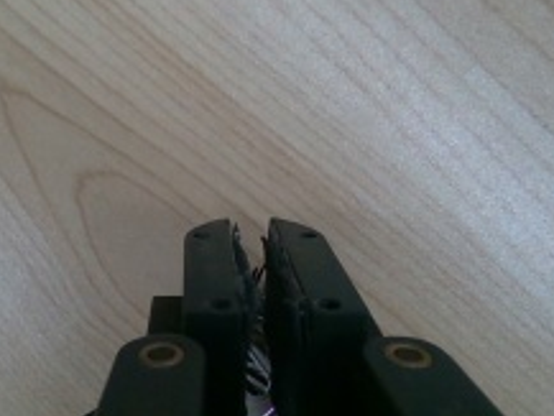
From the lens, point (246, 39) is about 12 cm away.
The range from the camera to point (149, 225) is 12 cm.
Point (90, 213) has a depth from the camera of 12 cm.
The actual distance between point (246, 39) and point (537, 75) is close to 6 cm.
